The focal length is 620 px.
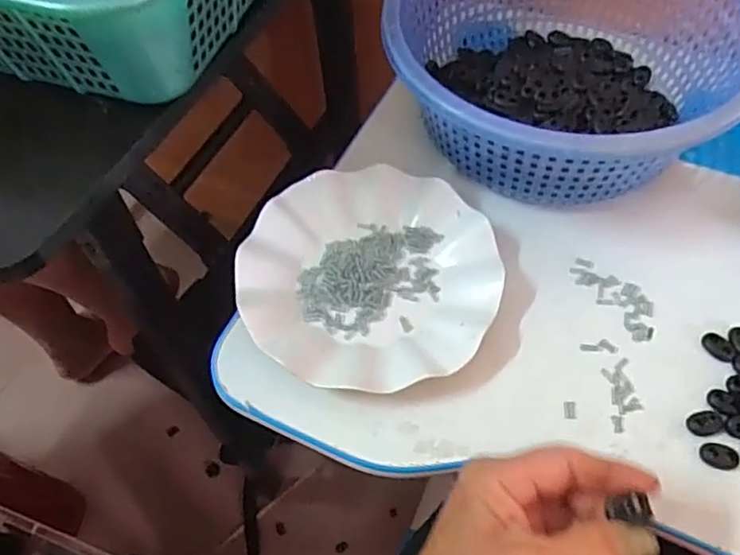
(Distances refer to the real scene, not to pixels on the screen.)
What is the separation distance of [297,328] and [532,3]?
389mm

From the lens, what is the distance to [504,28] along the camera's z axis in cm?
59.6

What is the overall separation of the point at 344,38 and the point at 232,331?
1.359 ft

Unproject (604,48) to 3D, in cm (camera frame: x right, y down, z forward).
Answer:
(21.8, -21.4, 58.1)

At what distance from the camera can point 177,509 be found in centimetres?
101.2

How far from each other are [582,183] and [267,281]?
235 mm

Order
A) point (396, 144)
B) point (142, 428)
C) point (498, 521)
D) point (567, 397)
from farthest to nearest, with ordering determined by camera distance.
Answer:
point (142, 428), point (396, 144), point (567, 397), point (498, 521)

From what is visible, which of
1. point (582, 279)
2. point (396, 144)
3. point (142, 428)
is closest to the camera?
point (582, 279)

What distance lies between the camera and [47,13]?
0.346m

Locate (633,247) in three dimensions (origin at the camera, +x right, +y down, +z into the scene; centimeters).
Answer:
(19.7, -2.2, 46.6)

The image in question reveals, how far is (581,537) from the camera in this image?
0.283 metres

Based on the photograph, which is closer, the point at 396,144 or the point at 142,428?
the point at 396,144

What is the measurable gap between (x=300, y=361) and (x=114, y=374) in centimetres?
86.9

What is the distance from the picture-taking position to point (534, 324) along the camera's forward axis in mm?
436

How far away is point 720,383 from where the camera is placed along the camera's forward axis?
1.318 ft

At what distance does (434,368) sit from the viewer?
0.397 meters

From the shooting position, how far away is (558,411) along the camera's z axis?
40.0 cm

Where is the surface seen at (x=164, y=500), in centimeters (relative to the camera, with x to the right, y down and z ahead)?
(-33.7, 36.6, 102.2)

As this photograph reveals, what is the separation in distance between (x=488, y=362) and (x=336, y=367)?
4.08 inches

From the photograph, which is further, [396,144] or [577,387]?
[396,144]

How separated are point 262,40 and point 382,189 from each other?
0.262m

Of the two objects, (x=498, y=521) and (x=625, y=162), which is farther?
(x=625, y=162)

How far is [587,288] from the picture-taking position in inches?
17.64
